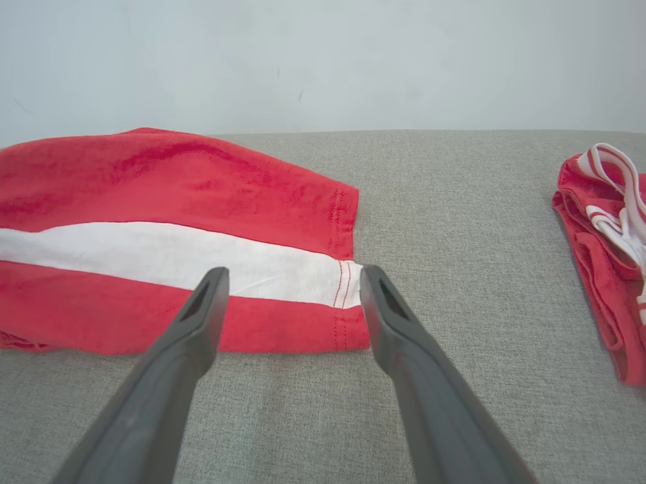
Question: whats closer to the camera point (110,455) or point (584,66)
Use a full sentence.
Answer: Between point (110,455) and point (584,66), the one that comes first in depth is point (110,455).

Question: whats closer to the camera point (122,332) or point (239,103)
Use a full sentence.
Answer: Between point (122,332) and point (239,103), the one that comes first in depth is point (122,332).

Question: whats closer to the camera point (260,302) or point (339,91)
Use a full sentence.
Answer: Between point (260,302) and point (339,91), the one that comes first in depth is point (260,302).

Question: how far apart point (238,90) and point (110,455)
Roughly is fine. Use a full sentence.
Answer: Measured point to point, point (238,90) and point (110,455) are 60 cm apart.

